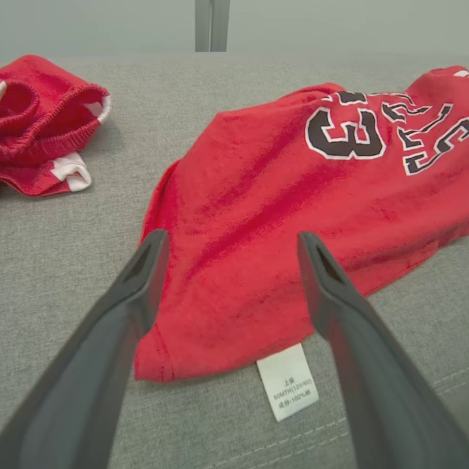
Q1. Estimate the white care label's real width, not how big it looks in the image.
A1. The true width of the white care label is 2.6 centimeters.

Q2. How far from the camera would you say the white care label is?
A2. Seen from the camera, the white care label lies at a depth of 16.6 centimeters.

